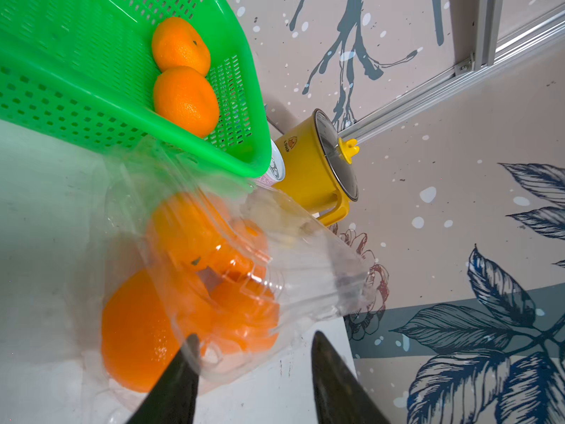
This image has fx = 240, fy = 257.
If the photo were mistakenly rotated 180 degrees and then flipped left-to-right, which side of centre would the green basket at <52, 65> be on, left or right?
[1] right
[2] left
2

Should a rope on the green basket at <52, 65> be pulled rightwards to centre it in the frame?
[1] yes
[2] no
1

